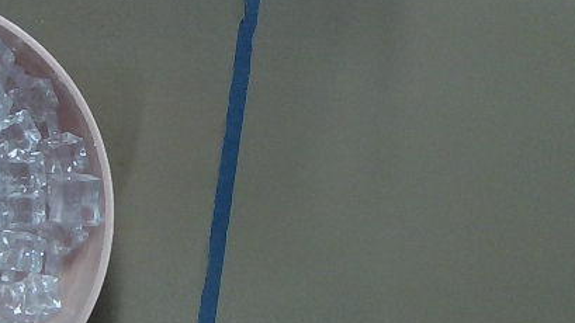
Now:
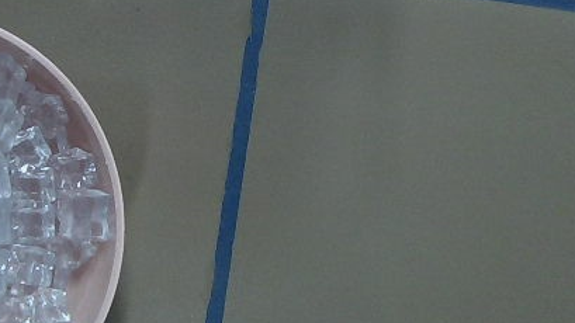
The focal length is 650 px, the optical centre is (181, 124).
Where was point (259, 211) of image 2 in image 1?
[253, 196]
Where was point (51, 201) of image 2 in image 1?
[41, 186]
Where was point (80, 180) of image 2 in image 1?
[71, 165]
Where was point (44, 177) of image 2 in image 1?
[34, 162]
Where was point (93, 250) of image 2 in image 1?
[85, 236]
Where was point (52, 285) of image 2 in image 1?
[43, 271]
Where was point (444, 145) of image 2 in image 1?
[442, 128]
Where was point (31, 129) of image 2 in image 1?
[20, 113]
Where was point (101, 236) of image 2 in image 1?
[93, 221]
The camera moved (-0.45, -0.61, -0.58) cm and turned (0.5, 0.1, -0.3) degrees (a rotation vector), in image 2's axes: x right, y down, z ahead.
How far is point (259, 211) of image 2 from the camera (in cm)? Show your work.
Same point in image 1: (253, 196)
Lens distortion: small
With the camera's turn undone = (253, 196) rotated by (-0.5, -0.1, 0.3) degrees = (252, 202)
Shift in y = 202 − 211 = -9 px, too small to triangulate
Depth by eye ≈ 38.7 cm
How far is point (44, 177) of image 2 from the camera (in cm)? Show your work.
Same point in image 1: (34, 162)
Lens distortion: small
With the camera's turn undone = (34, 162) rotated by (-0.5, -0.1, 0.3) degrees = (33, 167)
Shift in x = 33 − 44 = -11 px
Pixels from centre = 33 − 181 = -148 px
Depth = (focal length × move right − pixels from centre × move ahead) / shift = (650 × (-0.45) − (-148) × (-0.58)) / (-11) = (-292.5 − 85.84) / (-11) = -378.34 / (-11) = 34.4 cm
